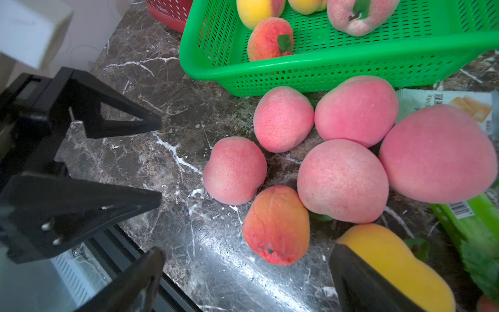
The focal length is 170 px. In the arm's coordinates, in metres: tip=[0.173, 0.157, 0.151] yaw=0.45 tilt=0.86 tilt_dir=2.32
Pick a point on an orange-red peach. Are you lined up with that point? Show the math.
Orange-red peach: at (276, 228)
Spot straight below the gripper: (275, 241)
Offset right in the picture: about 0.002 m
Offset up in the picture: about 0.010 m
Picture right, in the arm's axes = (cos(yaw), sin(yaw)) = (cos(0.45), sin(0.45)) = (0.900, 0.435)
Picture up, in the arm's axes = (-sin(yaw), cos(yaw)) = (-0.435, 0.900)
Move = offset right * picture right + offset up * picture up = 0.002 * (0.900, 0.435) + 0.010 * (-0.435, 0.900) = (-0.003, 0.010) m
New position = tip + move = (0.173, 0.157) + (-0.003, 0.010) = (0.170, 0.167) m
Length of the move = sqrt((-0.003)^2 + 0.010^2) = 0.010 m
Lined up (within 0.02 m)? 0.010 < 0.02, so yes
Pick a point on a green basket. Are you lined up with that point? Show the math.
Green basket: at (402, 53)
Spot straight below the gripper: (275, 241)
Offset right in the picture: about 0.120 m
Offset up in the picture: about 0.140 m
Picture right, in the arm's axes = (cos(yaw), sin(yaw)) = (cos(0.45), sin(0.45)) = (0.900, 0.435)
Picture up, in the arm's axes = (-sin(yaw), cos(yaw)) = (-0.435, 0.900)
Move = offset right * picture right + offset up * picture up = 0.120 * (0.900, 0.435) + 0.140 * (-0.435, 0.900) = (0.047, 0.178) m
New position = tip + move = (0.173, 0.157) + (0.047, 0.178) = (0.220, 0.335) m
Length of the move = sqrt(0.047^2 + 0.178^2) = 0.184 m
Lined up (within 0.02 m)? 0.184 >= 0.02, so no
